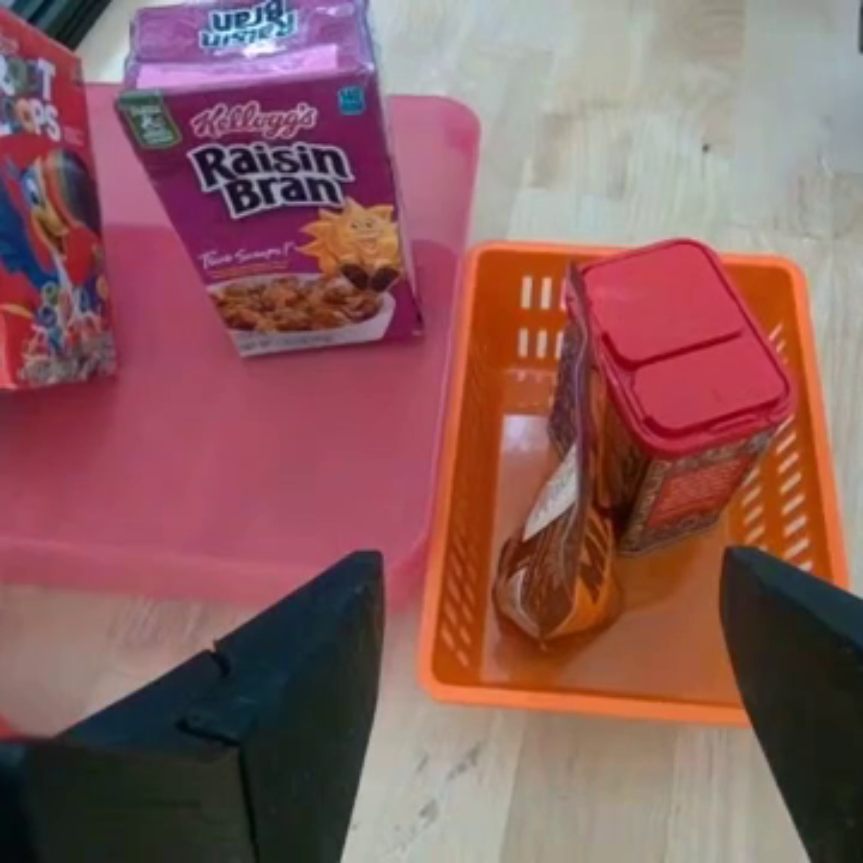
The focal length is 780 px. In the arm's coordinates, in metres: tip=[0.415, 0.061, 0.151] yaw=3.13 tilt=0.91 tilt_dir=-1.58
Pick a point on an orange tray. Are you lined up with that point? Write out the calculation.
Orange tray: pixel (648, 672)
Spot straight below the gripper: (514, 760)
Gap right in the picture ≈ 0.044 m
Gap up in the picture ≈ 0.026 m
Picture right, in the arm's axes = (cos(yaw), sin(yaw)) = (cos(3.13), sin(3.13)) = (-1.000, 0.012)
Picture up, in the arm's axes = (-sin(yaw), cos(yaw)) = (-0.012, -1.000)
Move = gap right · picture right + gap up · picture up = 0.044 · (-1.000, 0.012) + 0.026 · (-0.012, -1.000) = (-0.044, -0.025) m
New position = tip + move = (0.415, 0.061) + (-0.044, -0.025) = (0.371, 0.036) m
Length of the move = √((-0.044)² + (-0.025)²) = 0.051 m
Lined up (within 0.02 m)? 0.051 ≥ 0.02, so no
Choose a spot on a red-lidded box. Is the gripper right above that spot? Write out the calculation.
Red-lidded box: pixel (679, 355)
Spot straight below the gripper: (514, 760)
Gap right in the picture ≈ 0.044 m
Gap up in the picture ≈ 0.087 m
Picture right, in the arm's axes = (cos(yaw), sin(yaw)) = (cos(3.13), sin(3.13)) = (-1.000, 0.012)
Picture up, in the arm's axes = (-sin(yaw), cos(yaw)) = (-0.012, -1.000)
Move = gap right · picture right + gap up · picture up = 0.044 · (-1.000, 0.012) + 0.087 · (-0.012, -1.000) = (-0.045, -0.086) m
New position = tip + move = (0.415, 0.061) + (-0.045, -0.086) = (0.370, -0.025) m
Length of the move = √((-0.045)² + (-0.086)²) = 0.097 m
Lined up (within 0.02 m)? 0.097 ≥ 0.02, so no
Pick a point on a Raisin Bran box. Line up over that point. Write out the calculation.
Raisin Bran box: pixel (248, 104)
Spot straight below the gripper: (514, 760)
Gap right in the picture ≈ -0.072 m
Gap up in the picture ≈ 0.145 m
Picture right, in the arm's axes = (cos(yaw), sin(yaw)) = (cos(3.13), sin(3.13)) = (-1.000, 0.012)
Picture up, in the arm's axes = (-sin(yaw), cos(yaw)) = (-0.012, -1.000)
Move = gap right · picture right + gap up · picture up = -0.072 · (-1.000, 0.012) + 0.145 · (-0.012, -1.000) = (0.070, -0.146) m
New position = tip + move = (0.415, 0.061) + (0.070, -0.146) = (0.485, -0.085) m
Length of the move = √(0.070² + (-0.146)²) = 0.162 m
Lined up before the move (within 0.02 m)? 0.162 ≥ 0.02, so no
